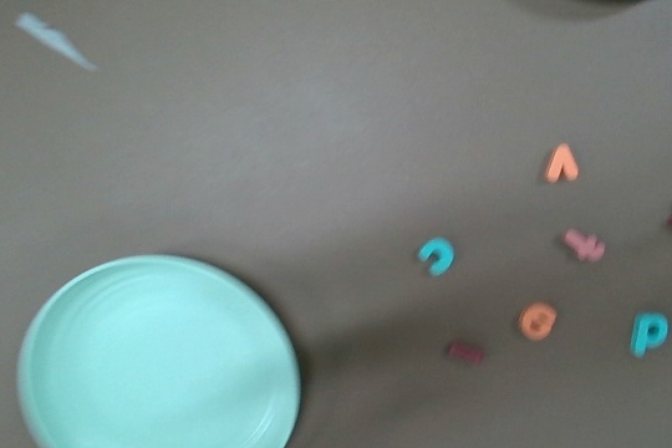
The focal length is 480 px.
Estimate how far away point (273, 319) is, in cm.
34.2
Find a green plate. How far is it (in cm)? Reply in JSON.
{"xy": [156, 380], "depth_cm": 36.7}
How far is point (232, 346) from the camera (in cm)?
36.3
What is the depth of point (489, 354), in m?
0.384
